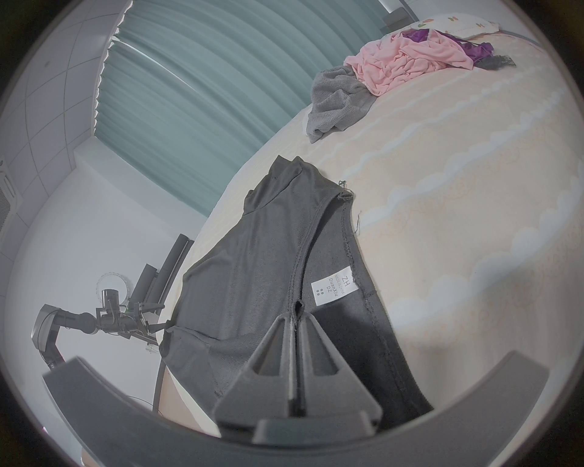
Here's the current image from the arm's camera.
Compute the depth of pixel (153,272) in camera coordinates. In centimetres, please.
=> approximately 162.4 cm
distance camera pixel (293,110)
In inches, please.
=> approximately 47.8 in
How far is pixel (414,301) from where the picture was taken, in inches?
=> approximately 2.8 in
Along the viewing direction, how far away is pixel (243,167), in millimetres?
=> approximately 1214 mm
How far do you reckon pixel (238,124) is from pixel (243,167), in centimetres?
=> approximately 58.7 cm
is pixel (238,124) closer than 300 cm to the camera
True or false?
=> true
